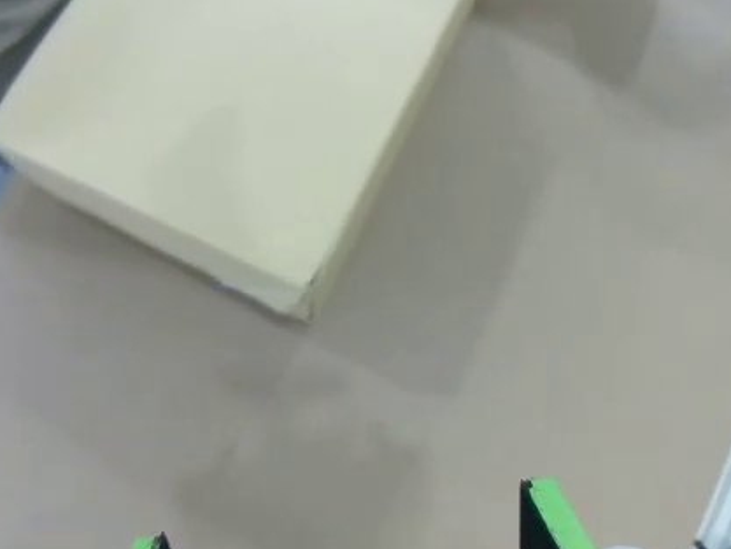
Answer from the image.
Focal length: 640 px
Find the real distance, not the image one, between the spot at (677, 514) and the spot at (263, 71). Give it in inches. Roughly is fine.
About 17 in.
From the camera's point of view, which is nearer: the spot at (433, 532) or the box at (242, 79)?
The closer one is the box at (242, 79).
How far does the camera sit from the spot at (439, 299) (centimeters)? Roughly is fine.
Somewhere near 45 cm.
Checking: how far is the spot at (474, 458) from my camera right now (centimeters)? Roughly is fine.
I'd estimate 43 cm.
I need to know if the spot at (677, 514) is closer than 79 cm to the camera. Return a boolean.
True
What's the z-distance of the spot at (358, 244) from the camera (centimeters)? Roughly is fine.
I'd estimate 46 cm.
